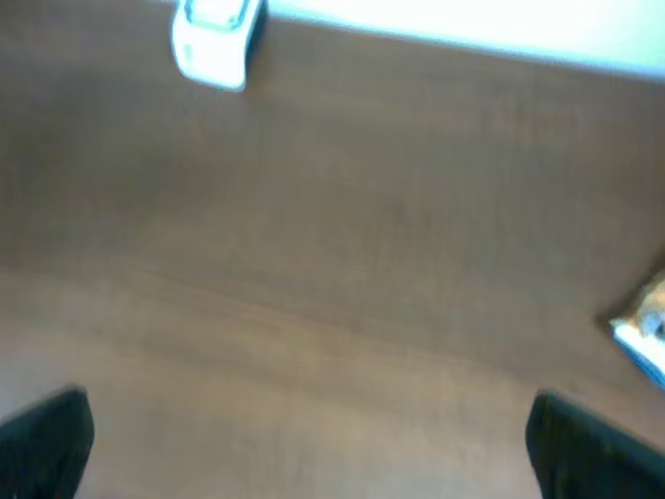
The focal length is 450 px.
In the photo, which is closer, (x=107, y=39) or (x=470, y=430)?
(x=470, y=430)

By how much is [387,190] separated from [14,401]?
42.9 centimetres

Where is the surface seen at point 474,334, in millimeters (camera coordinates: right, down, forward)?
(139, 84, 452)

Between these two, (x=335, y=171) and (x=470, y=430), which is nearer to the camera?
(x=470, y=430)

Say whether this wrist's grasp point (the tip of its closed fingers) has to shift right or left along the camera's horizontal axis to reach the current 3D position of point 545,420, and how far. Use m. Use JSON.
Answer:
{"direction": "right", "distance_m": 0.047}

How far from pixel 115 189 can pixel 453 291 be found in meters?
0.387

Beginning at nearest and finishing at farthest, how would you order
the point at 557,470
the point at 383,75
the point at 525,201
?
the point at 557,470, the point at 525,201, the point at 383,75

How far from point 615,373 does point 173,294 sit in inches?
17.33

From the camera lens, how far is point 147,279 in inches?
17.89

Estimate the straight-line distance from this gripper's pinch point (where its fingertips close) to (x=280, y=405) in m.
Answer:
0.340

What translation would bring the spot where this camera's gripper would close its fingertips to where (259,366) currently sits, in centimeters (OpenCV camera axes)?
(-6.5, 7.7, 33.2)

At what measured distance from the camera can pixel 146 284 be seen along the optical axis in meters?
0.452

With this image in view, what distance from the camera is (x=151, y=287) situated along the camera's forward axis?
17.77 inches

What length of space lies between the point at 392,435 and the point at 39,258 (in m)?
0.400

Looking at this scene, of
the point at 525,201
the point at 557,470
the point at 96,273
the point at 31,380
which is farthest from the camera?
the point at 525,201

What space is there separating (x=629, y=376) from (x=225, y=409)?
0.387m

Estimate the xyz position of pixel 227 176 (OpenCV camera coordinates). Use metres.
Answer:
(-0.121, -0.084, 0.510)

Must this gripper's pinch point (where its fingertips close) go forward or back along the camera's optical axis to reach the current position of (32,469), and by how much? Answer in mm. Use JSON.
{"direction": "back", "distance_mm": 22}

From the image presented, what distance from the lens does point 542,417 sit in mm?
91

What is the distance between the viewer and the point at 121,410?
0.402m

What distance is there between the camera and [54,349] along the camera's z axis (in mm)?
419

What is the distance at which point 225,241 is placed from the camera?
1.564ft

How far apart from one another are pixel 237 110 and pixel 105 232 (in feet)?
0.701

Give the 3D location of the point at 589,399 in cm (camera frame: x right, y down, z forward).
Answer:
(24.0, 14.1, 43.3)

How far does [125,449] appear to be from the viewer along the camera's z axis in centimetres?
38.9

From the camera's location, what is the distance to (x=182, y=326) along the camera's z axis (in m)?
0.437

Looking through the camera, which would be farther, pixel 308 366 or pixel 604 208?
pixel 604 208
